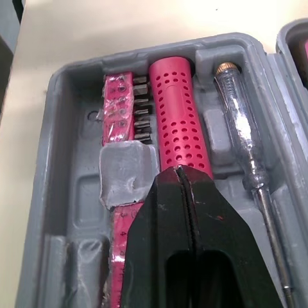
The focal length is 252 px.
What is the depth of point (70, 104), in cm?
14.5
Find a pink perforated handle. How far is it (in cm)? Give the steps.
Pixel: (178, 121)
Edge pixels: (157, 123), (198, 116)
Size in pixels = √((198 − 157)² + (123 − 116)²) = 42 px
Physical size ≈ 2.0 cm
Distance from the camera = focal length × physical size / size in pixels = 252 × 2.0 / 42 = 12.0 cm
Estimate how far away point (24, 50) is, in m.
0.188
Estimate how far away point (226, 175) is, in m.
0.114
